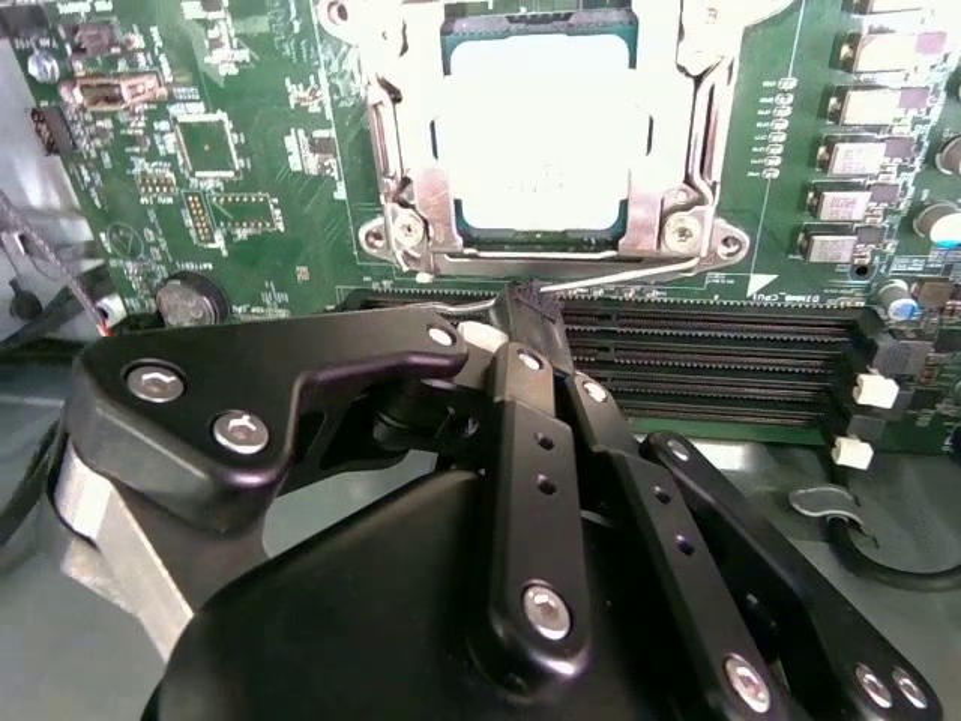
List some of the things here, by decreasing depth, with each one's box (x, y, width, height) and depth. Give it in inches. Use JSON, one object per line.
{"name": "cylindrical capacitor", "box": [156, 272, 74, 55], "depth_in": 7.3}
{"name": "black memory slot", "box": [345, 291, 523, 137], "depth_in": 6.5}
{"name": "green motherboard", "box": [5, 0, 956, 452], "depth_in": 6.4}
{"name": "cylindrical capacitor", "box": [27, 50, 33, 34], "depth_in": 6.2}
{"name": "black cable", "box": [824, 463, 137, 130], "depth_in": 6.1}
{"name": "cylindrical capacitor", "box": [875, 279, 44, 42], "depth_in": 5.5}
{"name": "metal cpu socket", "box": [344, 0, 443, 278], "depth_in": 5.3}
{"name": "cylindrical capacitor", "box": [913, 201, 48, 45], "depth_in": 5.1}

